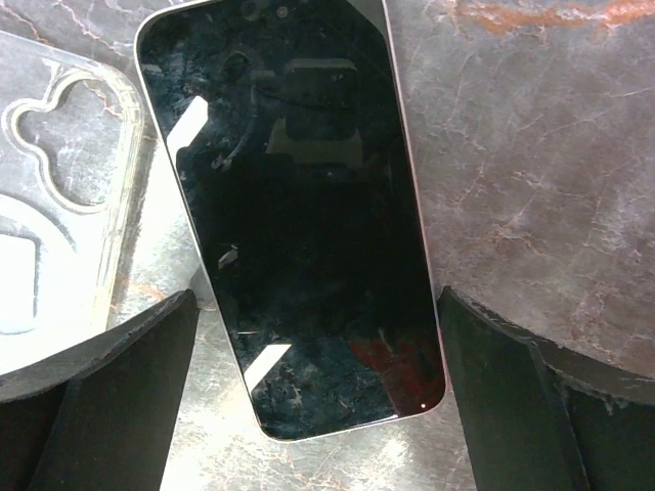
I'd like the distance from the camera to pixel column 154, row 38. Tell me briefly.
Close to 12.6 centimeters.

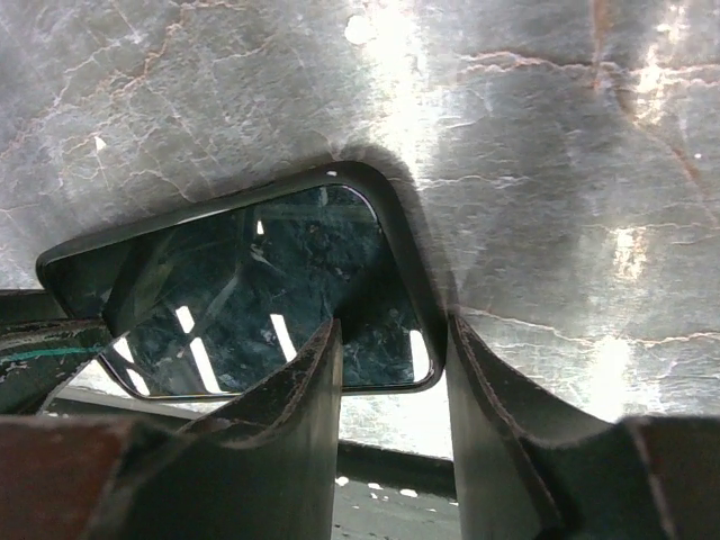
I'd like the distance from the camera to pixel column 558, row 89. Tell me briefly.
Close to 10.6 centimeters.

